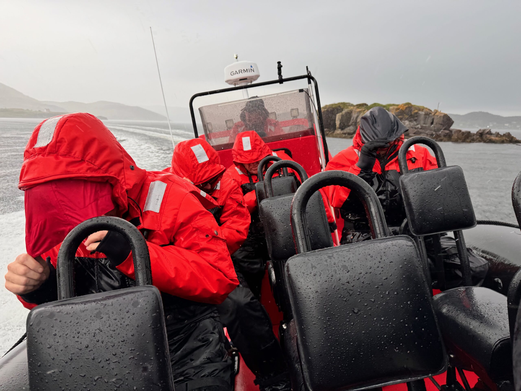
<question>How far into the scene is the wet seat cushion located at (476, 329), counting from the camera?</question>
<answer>1.42 m</answer>
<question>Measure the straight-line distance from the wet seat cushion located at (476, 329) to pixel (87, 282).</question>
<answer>1.45 m</answer>
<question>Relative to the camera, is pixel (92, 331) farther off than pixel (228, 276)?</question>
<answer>no</answer>
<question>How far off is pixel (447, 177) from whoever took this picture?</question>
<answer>1.72 m</answer>
